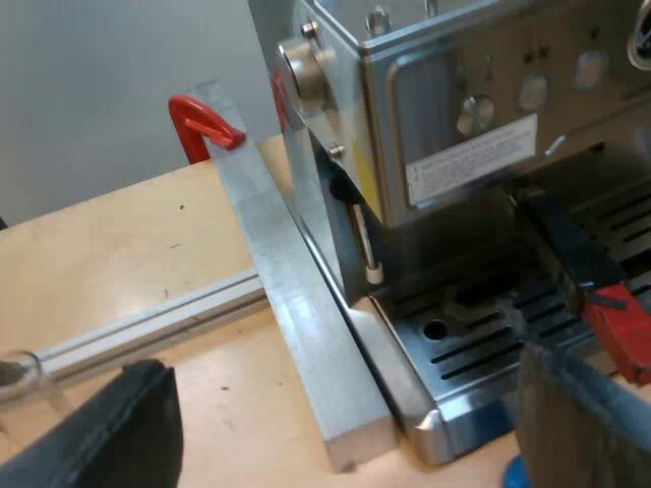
**Question:** Depth estimate for the drip tray at column 478, row 351, please. Use mm.
**Answer:** It's 450 mm away.

**Question:** Depth estimate for the espresso machine at column 458, row 122, please. Use mm.
**Answer:** It's 282 mm away.

**Question:** Depth estimate for the spot at pixel column 574, row 455, please. Use mm.
**Answer:** It's 96 mm away.

**Question:** Depth estimate for the spot at pixel column 420, row 257, please. Use mm.
**Answer:** It's 502 mm away.

**Question:** Depth estimate for the spot at pixel column 570, row 177, please. Use mm.
**Answer:** It's 510 mm away.

**Question:** Depth estimate for the spot at pixel column 132, row 310, please. Use mm.
**Answer:** It's 621 mm away.

